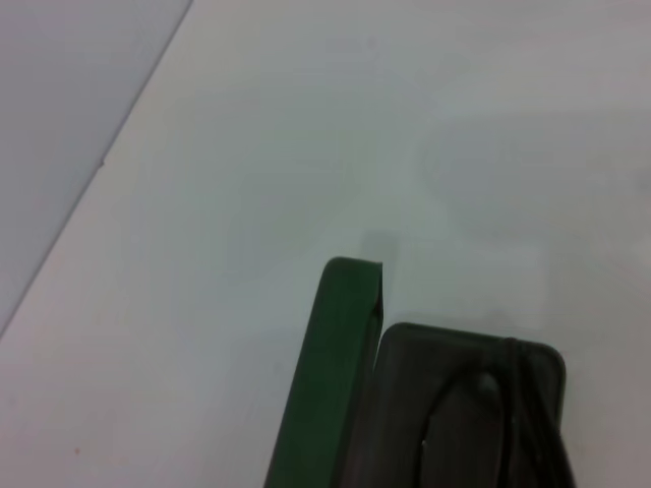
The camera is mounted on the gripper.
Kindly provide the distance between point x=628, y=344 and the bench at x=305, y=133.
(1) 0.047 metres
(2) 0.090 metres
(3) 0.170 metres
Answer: (3)
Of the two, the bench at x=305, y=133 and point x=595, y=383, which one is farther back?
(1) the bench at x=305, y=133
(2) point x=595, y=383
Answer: (1)
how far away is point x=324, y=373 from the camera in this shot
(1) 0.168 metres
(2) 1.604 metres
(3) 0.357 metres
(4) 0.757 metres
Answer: (1)
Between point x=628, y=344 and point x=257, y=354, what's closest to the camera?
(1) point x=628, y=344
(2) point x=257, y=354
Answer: (1)
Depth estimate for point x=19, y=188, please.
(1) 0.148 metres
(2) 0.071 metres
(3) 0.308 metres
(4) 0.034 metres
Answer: (3)
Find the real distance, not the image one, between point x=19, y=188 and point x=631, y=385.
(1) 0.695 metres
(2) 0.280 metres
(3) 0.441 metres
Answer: (2)
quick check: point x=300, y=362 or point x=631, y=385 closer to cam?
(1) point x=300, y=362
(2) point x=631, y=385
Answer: (1)
